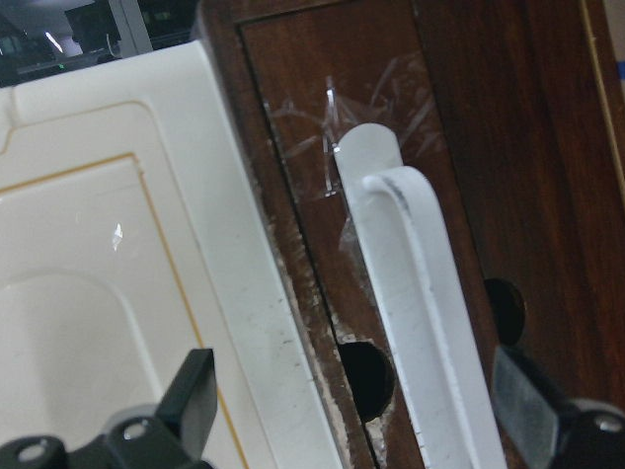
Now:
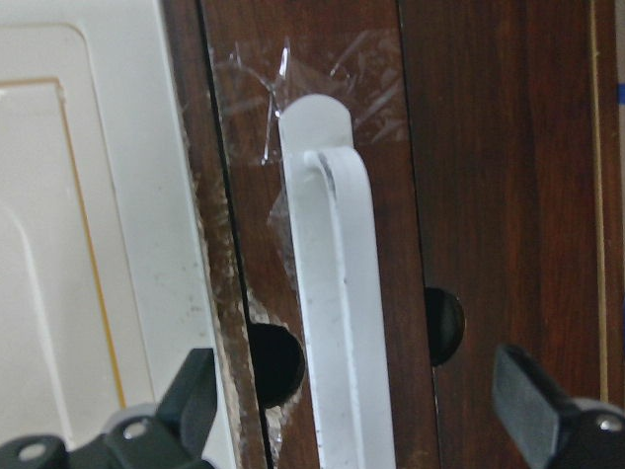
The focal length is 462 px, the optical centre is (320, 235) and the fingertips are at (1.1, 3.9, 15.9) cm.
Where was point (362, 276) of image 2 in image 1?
[445, 282]
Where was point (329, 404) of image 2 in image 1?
[424, 405]
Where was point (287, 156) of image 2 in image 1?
[349, 185]
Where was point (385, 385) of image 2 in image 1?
[481, 377]
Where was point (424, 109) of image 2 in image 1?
[455, 118]
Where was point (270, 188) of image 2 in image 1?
[336, 216]
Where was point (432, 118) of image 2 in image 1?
[464, 125]
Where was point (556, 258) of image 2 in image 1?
[592, 230]
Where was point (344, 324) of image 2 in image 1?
[434, 328]
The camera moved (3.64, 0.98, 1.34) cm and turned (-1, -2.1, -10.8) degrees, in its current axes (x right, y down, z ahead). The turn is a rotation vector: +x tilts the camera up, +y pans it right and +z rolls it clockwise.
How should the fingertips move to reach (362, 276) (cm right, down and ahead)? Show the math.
Same point in image 1: (445, 282)
Lens distortion: small
With the camera's turn undone = (445, 282) rotated by (1, 2.1, 10.8) degrees = (453, 299)
Disparity in x = 453 − 362 = 91 px
Pixels from centre = 453 − 320 = 133 px
Depth = (focal length × move right − pixels from centre × move ahead) ÷ disparity = (462 × 3.64 − 133 × 1.34) ÷ 91 = (1681.68 − 178.22) ÷ 91 = 1503.46 ÷ 91 = 16.5 cm
Right of the camera = (x − centre x) × depth ÷ focal length = (362 − 320) × 16.5 ÷ 462 = 1.5 cm
Down from the camera = (y − centre y) × depth ÷ focal length = (276 − 235) × 16.5 ÷ 462 = 1.5 cm
Offset = (right, down, depth) − fingertips = (1.5, 1.5, 16.5) − (1.1, 3.9, 15.9) = (0.4, -2.4, 0.6) cm
Between the fingers? no
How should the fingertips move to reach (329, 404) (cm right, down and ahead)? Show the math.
Same point in image 1: (424, 405)
Lens distortion: small
With the camera's turn undone = (424, 405) rotated by (1, 2.1, 10.8) degrees = (408, 415)
Disparity in x = 408 − 329 = 79 px
Pixels from centre = 408 − 320 = 88 px
Depth = (focal length × move right − pixels from centre × move ahead) ÷ disparity = (462 × 3.64 − 88 × 1.34) ÷ 79 = (1681.68 − 117.92) ÷ 79 = 1563.76 ÷ 79 = 19.8 cm
Right of the camera = (x − centre x) × depth ÷ focal length = (329 − 320) × 19.8 ÷ 462 = 0.4 cm
Down from the camera = (y − centre y) × depth ÷ focal length = (404 − 235) × 19.8 ÷ 462 = 7.2 cm
Offset = (right, down, depth) − fingertips = (0.4, 7.2, 19.8) − (1.1, 3.9, 15.9) = (-0.7, 3.3, 3.9) cm
Between the fingers? no
